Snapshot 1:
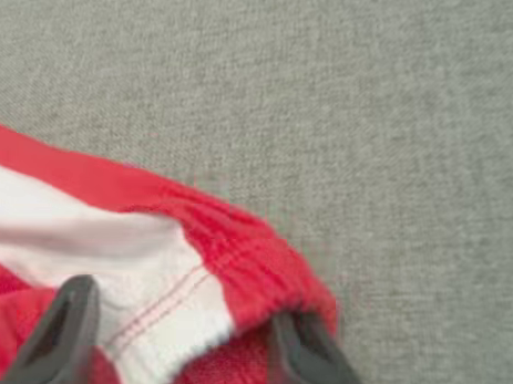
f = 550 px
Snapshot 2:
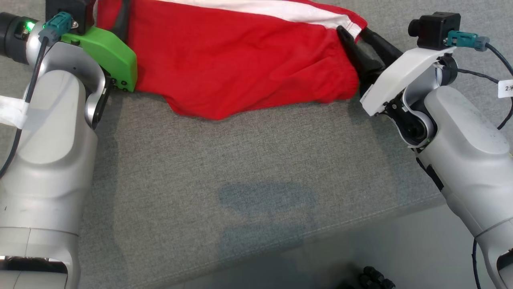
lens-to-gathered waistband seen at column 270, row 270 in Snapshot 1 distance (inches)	3.9
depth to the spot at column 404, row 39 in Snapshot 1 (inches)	5.2
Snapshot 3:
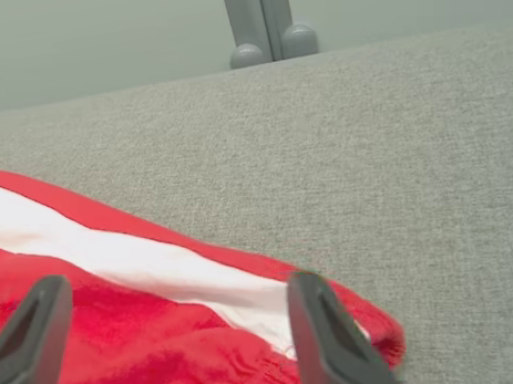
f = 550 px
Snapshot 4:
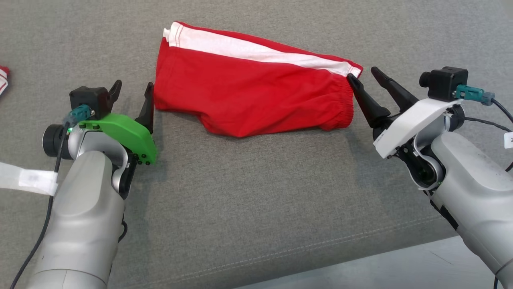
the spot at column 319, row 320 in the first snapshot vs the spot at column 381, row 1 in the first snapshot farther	spot at column 381, row 1 in the first snapshot
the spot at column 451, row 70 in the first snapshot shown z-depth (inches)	4.9
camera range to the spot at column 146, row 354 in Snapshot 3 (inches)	6.1
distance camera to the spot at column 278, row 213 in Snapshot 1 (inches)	4.3
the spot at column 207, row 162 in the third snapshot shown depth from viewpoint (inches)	10.8
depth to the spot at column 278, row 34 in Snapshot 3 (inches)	25.2
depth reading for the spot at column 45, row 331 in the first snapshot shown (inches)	3.3
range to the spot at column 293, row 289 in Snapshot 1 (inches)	3.8
